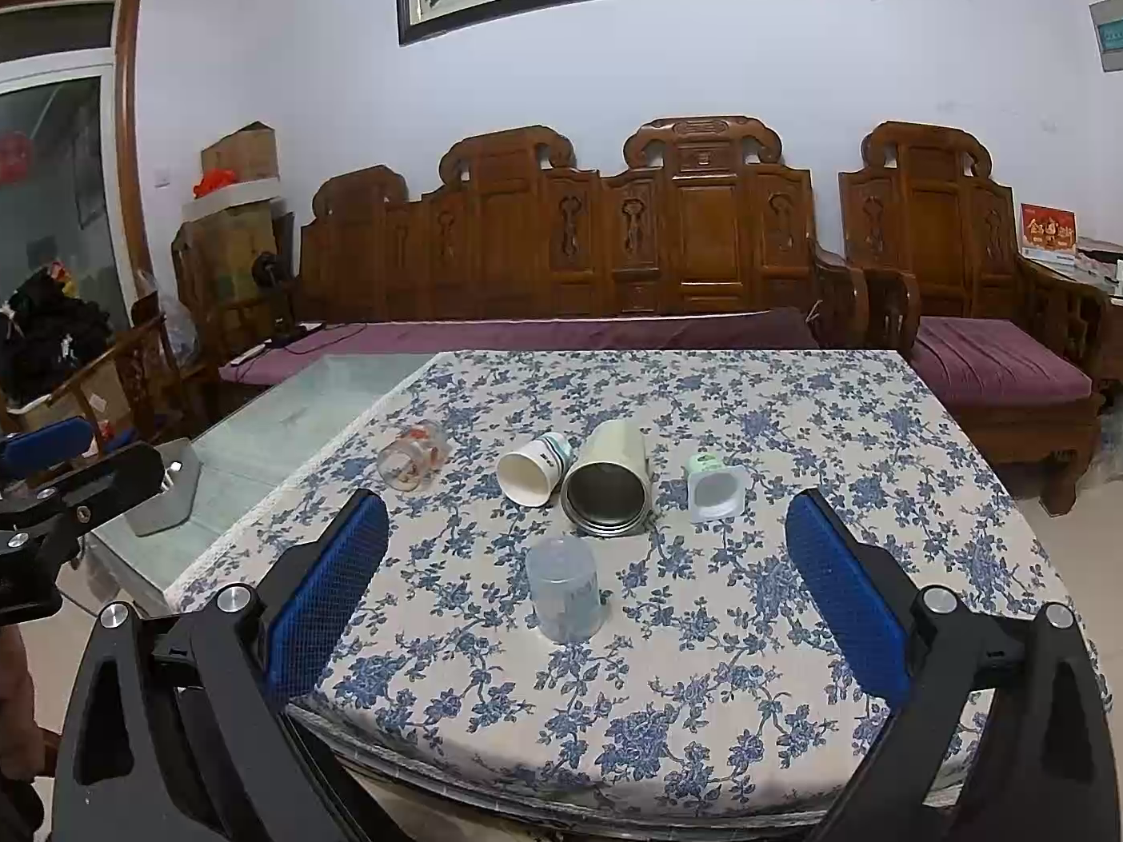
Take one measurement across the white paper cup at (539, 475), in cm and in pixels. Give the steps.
Actual span: about 6.6 cm
Opposite edges: (523, 444), (550, 496)
Span in the image = sqrt((550 - 523)^2 + (496 - 444)^2) = 59 px
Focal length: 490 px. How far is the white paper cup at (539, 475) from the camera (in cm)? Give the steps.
Distance = focal length * actual span / span in the image = 490 * 6.6 / 59 = 54.8 cm
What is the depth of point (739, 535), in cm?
47.4
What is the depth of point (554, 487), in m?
0.59
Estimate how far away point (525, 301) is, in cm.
172.0
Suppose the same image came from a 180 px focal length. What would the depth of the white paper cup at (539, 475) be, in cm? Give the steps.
Distance = focal length * actual span / span in the image = 180 * 6.6 / 59 = 20.1 cm
